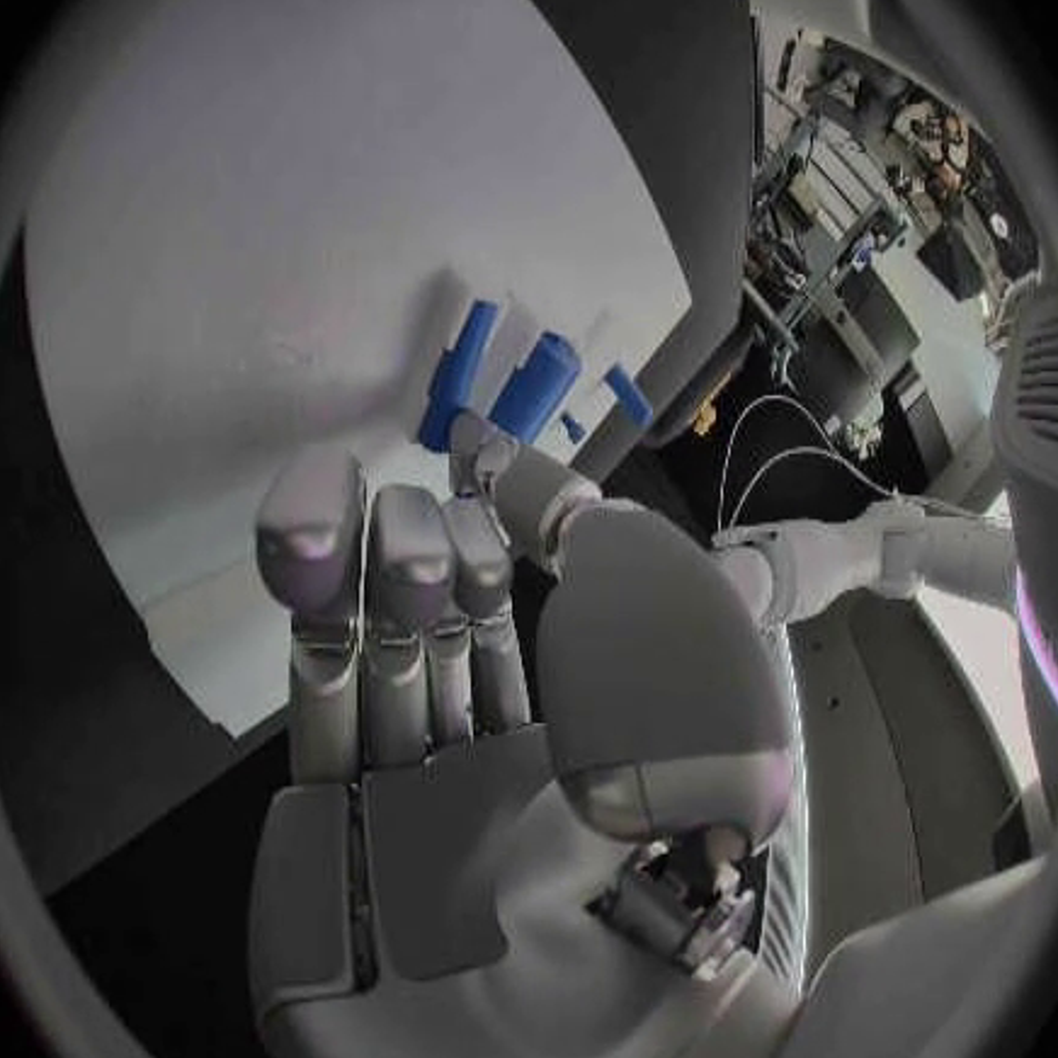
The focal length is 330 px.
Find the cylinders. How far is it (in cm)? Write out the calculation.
Pixel: (532, 384)
Endpoints: (515, 370), (561, 405)
Span in the image = √((561 − 515)² + (405 − 370)²) = 58 px
True span ≈ 2.4 cm
Depth = focal length × true span ÷ span in the image = 330 × 2.4 ÷ 58 = 13.7 cm
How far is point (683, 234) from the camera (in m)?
0.164
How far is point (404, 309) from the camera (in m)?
0.090
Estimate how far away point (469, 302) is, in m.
0.106
